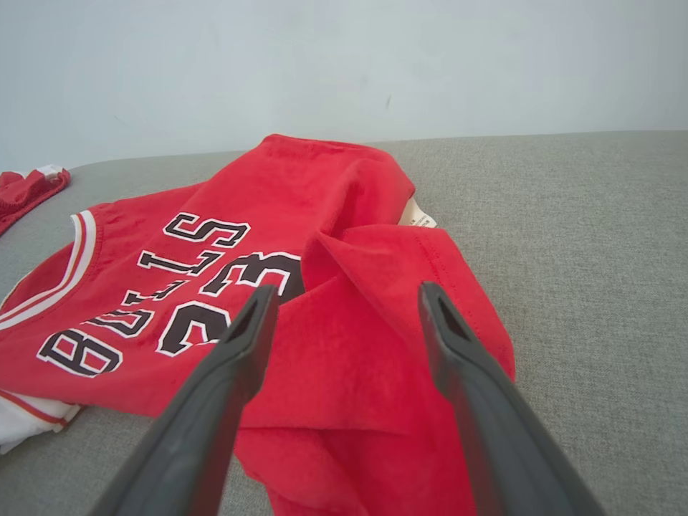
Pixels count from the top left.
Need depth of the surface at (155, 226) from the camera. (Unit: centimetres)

Around 30.8 cm

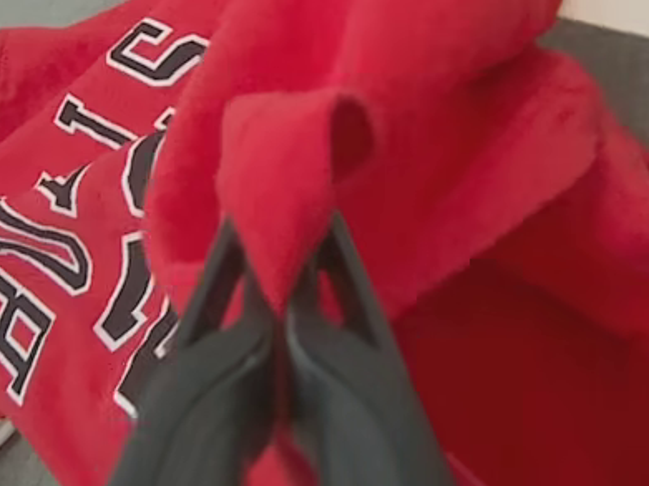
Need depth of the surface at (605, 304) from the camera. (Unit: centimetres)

Around 16.6 cm

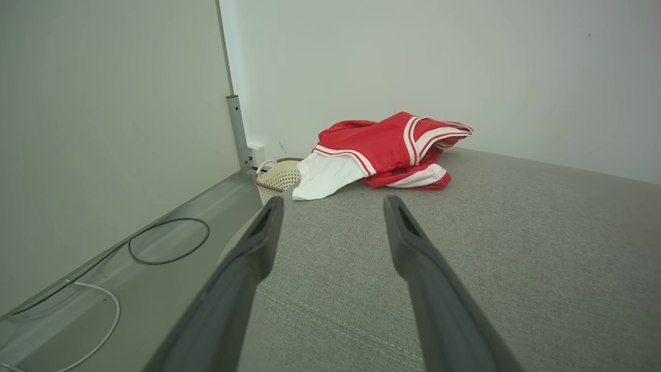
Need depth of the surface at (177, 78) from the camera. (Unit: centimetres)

Around 67.8 cm

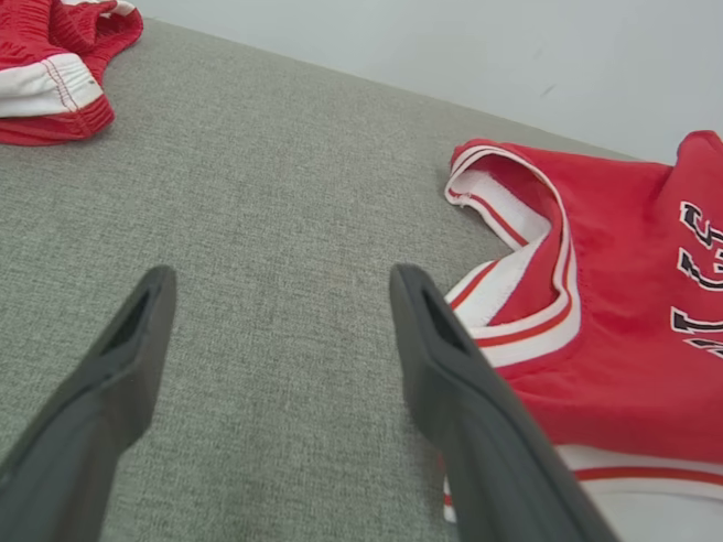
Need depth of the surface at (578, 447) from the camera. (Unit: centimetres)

Around 18.7 cm

